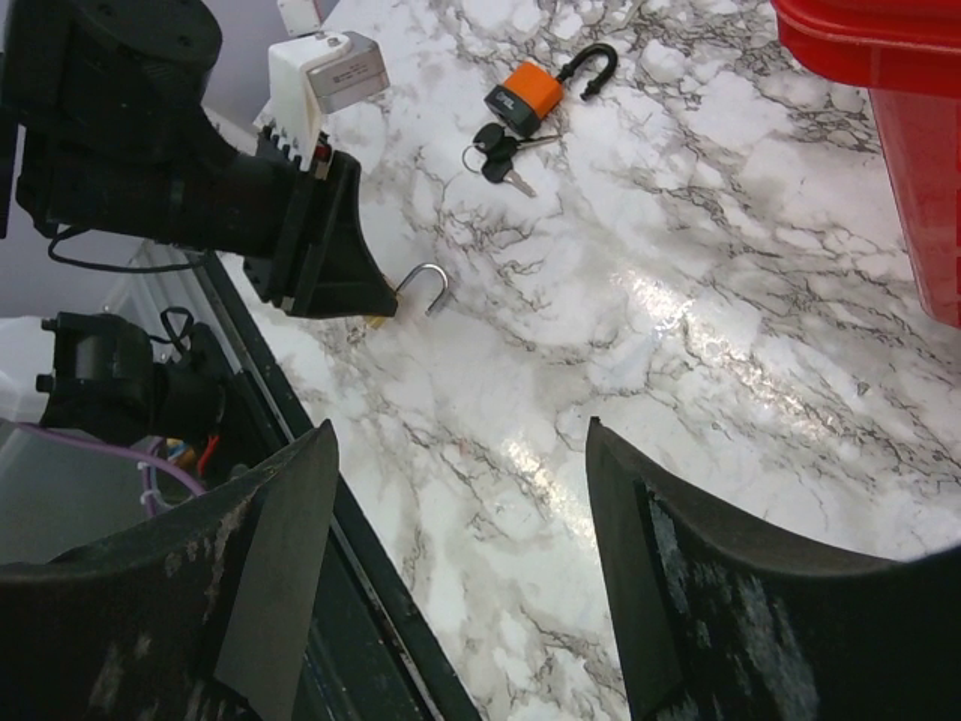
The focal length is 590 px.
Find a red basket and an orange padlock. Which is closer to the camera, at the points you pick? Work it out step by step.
Red basket: pixel (895, 48), depth ≈ 9.3 cm
Orange padlock: pixel (521, 101), depth ≈ 41.2 cm
Depths: 9.3 < 41.2
Closer to the camera: red basket
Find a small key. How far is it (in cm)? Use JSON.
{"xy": [499, 171], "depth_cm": 43.0}
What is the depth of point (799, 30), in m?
0.10
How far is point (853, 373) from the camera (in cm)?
28.6
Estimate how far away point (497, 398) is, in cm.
38.9
